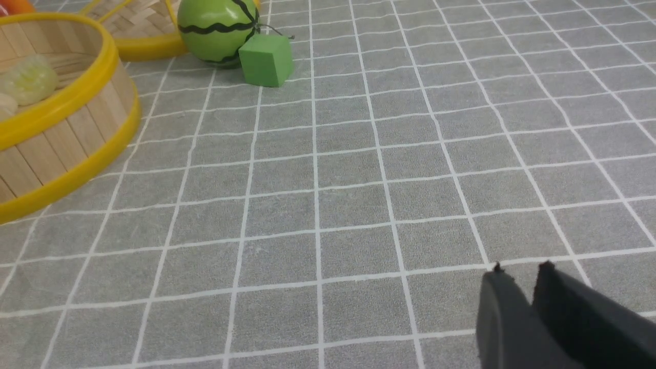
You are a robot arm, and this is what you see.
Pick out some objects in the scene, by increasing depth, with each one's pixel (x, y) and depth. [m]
round wooden basket: [53, 145], 0.325 m
pale green object: [33, 79], 0.388 m
green cube: [266, 60], 0.413 m
pale green object: [213, 31], 0.418 m
round wooden basket: [141, 30], 0.501 m

